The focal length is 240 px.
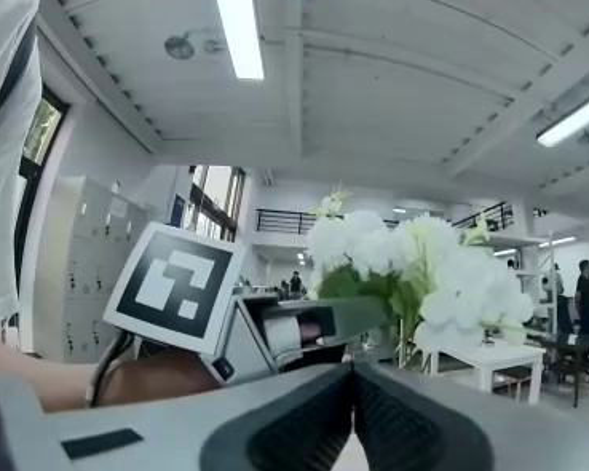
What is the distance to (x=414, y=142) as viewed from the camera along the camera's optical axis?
250.5 cm

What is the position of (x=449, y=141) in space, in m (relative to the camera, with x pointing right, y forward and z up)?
(1.739, 2.307, 1.136)

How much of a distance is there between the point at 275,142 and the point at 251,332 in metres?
3.105

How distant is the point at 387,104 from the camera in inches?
80.00

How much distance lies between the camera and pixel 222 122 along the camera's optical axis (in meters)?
2.731

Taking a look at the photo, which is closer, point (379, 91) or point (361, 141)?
point (379, 91)

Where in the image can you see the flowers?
(411, 265)

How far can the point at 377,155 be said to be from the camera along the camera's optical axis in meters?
2.882

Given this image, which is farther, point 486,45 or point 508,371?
point 508,371

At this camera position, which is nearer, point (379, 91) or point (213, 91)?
point (379, 91)

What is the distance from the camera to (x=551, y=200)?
2.580 m

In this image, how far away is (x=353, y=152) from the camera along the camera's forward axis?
2904mm

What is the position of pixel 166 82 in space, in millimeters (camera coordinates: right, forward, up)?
(-1314, 2131, 1469)

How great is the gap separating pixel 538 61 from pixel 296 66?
1.900 meters

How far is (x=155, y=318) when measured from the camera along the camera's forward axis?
128mm

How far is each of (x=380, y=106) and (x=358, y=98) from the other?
240mm

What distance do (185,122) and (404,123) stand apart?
8.229 ft

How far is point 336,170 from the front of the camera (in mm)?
2947
